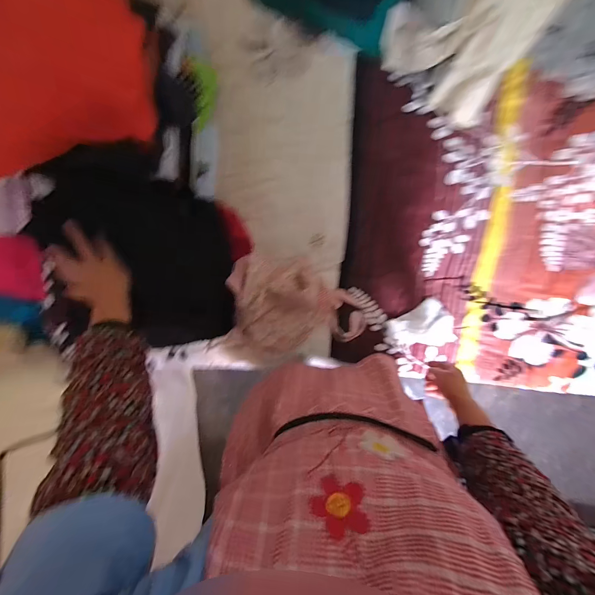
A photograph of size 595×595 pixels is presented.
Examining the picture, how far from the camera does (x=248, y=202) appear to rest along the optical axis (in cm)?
69.3

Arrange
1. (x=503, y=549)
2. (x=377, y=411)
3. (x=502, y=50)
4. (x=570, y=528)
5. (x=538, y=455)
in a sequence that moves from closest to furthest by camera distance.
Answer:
(x=503, y=549), (x=570, y=528), (x=377, y=411), (x=502, y=50), (x=538, y=455)

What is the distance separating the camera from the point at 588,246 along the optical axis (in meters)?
0.62

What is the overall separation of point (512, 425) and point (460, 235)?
1.11 metres

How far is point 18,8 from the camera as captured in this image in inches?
16.58

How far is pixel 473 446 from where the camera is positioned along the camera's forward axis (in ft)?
1.40

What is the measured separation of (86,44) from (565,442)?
2048 mm

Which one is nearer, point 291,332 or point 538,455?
point 291,332

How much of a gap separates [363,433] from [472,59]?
2.310ft

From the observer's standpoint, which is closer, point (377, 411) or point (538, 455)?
point (377, 411)

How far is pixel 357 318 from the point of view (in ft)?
2.40

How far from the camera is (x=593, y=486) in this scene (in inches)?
51.39

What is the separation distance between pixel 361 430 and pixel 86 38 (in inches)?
28.94

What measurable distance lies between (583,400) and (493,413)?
376 mm

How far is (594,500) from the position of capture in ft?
4.26

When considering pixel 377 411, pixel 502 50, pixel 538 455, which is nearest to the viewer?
pixel 377 411

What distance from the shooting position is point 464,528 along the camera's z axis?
21.4cm

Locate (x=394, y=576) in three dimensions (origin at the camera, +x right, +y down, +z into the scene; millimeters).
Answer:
(60, 172, 180)

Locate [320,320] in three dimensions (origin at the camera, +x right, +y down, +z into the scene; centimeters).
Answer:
(5.7, 5.8, 72.8)

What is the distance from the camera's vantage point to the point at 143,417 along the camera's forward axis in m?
0.33

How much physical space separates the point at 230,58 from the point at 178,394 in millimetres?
1082

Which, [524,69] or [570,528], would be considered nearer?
[570,528]

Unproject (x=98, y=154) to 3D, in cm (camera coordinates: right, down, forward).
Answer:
(-30.1, -21.7, 44.2)
